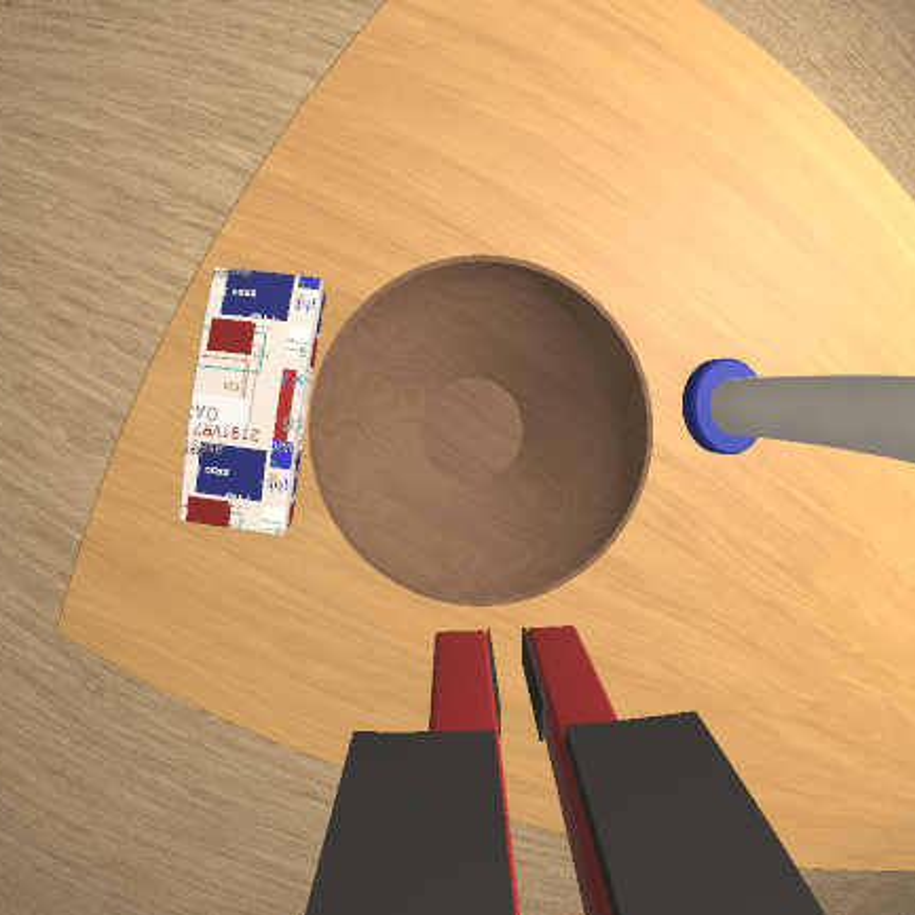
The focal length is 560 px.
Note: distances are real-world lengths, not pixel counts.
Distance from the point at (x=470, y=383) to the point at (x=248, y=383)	0.175 metres
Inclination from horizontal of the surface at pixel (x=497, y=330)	39°
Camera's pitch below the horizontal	80°
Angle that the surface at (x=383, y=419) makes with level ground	37°
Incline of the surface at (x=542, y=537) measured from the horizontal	43°
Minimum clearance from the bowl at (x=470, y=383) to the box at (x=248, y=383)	0.015 metres
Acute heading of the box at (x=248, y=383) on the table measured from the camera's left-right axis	81°
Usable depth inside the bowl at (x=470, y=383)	0.072 metres
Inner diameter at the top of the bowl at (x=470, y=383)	0.238 metres
